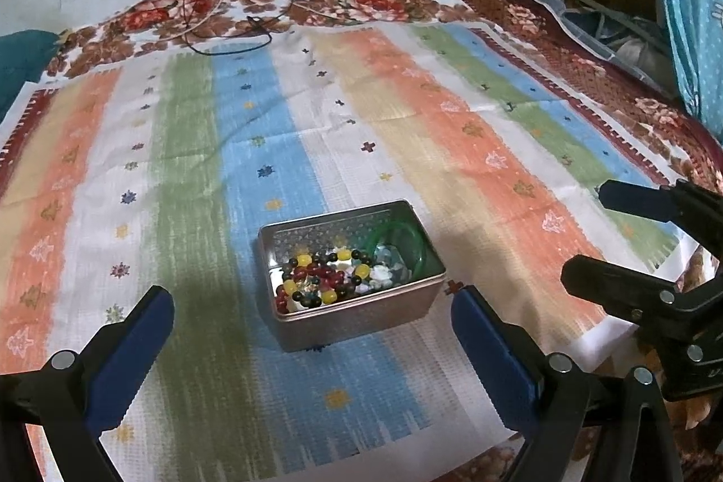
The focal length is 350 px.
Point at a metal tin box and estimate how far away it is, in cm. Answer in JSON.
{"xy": [357, 318], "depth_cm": 25.9}
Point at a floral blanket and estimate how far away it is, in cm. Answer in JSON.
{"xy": [362, 4], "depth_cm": 87.5}
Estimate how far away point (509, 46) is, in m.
0.819
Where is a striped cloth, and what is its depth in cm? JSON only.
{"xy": [205, 173], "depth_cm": 43.8}
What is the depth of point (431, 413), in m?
0.220
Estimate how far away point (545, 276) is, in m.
0.310
